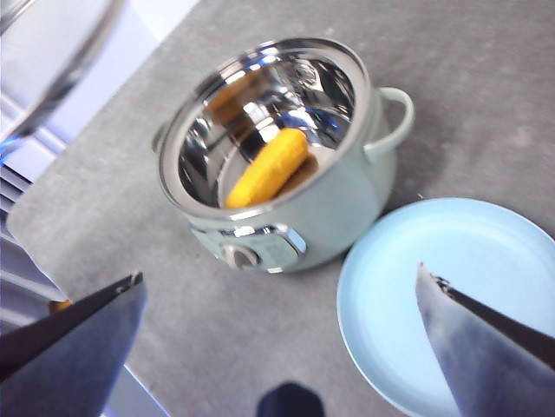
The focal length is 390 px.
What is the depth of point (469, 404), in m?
0.103
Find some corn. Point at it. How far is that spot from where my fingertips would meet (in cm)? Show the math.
Where the fingertips would meet: pixel (284, 282), depth: about 13.4 cm
Corn: pixel (267, 168), depth: about 42.7 cm
Forward = object depth - fingertip depth = 42.7 - 13.4 = 29.3 cm
Right of the fingertips: about -1.8 cm
Down from the fingertips: about -6.9 cm
Total distance = sqrt(forward^2 + right^2 + down^2) = sqrt(29.3^2 + (-1.8)^2 + (-6.9)^2) = 30.2 cm
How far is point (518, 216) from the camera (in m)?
0.357
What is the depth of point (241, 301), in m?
0.453
